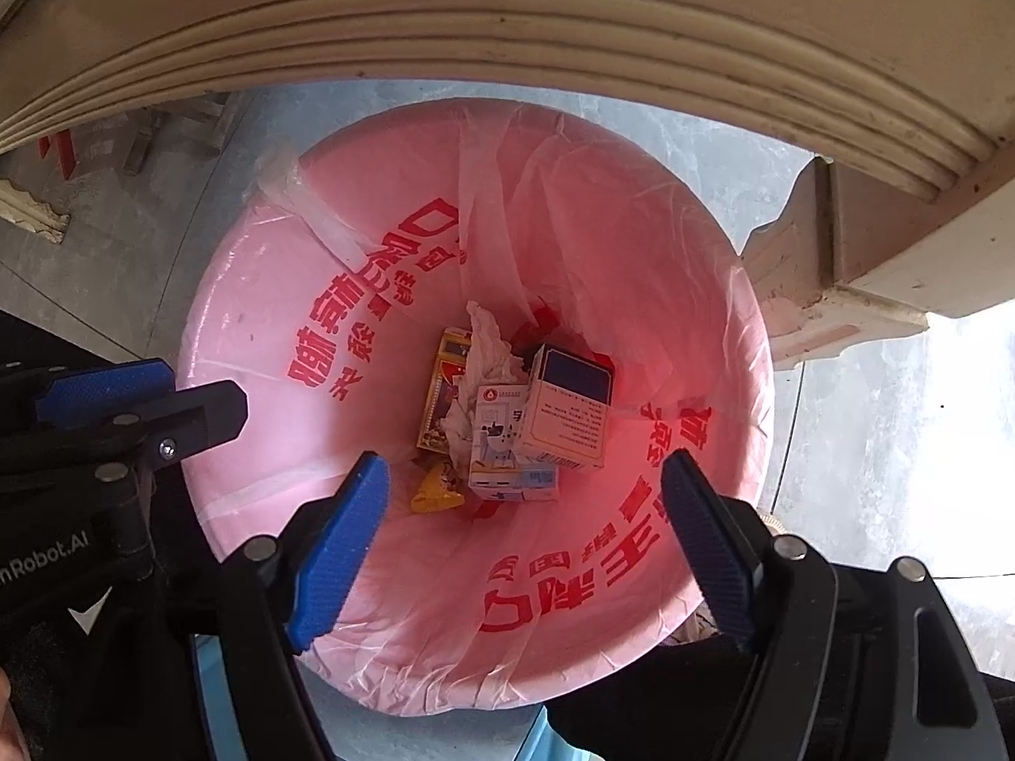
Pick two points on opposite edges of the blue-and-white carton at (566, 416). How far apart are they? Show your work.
Real span ≈ 8.3 cm
Opposite edges: (557, 464), (579, 355)
Apparent span = √((579 − 557)² + (464 − 355)²) = 111 px
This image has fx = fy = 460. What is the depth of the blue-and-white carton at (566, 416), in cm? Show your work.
Depth = focal length × real span / apparent span = 460 × 8.3 / 111 = 34.4 cm
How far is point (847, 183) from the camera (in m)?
0.129
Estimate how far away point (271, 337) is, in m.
0.220
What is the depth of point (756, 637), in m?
0.057
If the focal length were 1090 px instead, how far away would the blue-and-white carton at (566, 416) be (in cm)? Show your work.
Depth = focal length × real span / apparent span = 1090 × 8.3 / 111 = 81.5 cm
